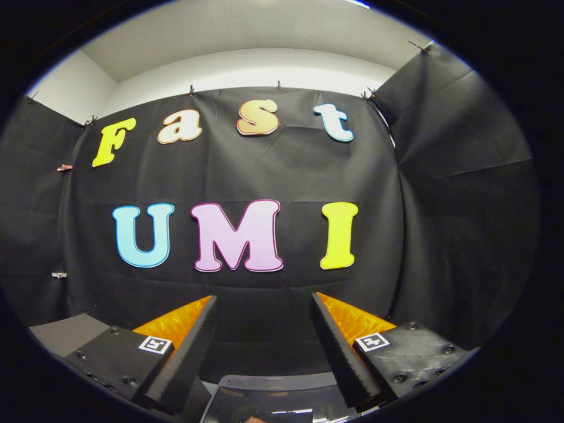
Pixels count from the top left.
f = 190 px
<question>does the black cloth wall @ (249, 176) sit further than 1000 millimeters away from the lens
True or false?</question>
<answer>false</answer>
<question>Tell me the distance from the viewpoint to point (121, 157).</question>
<answer>It's roughly 668 millimeters from the lens.</answer>
<question>Can you tell how far point (137, 240) is from the camera?</question>
<answer>Somewhere near 637 millimeters.</answer>
<question>Say the depth of point (223, 153).</question>
<answer>Somewhere near 725 millimeters.</answer>
